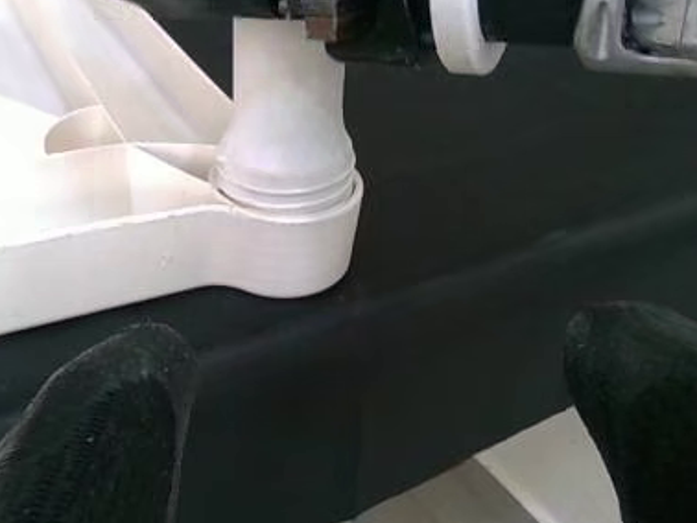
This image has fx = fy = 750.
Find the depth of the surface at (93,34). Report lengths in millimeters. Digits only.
401
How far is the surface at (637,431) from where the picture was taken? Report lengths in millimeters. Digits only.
84
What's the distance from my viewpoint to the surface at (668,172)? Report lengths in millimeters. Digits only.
404
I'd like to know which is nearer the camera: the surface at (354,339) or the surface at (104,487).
surface at (104,487)
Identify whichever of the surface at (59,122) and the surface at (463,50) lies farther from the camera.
surface at (59,122)
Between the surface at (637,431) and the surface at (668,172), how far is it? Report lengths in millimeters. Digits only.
355
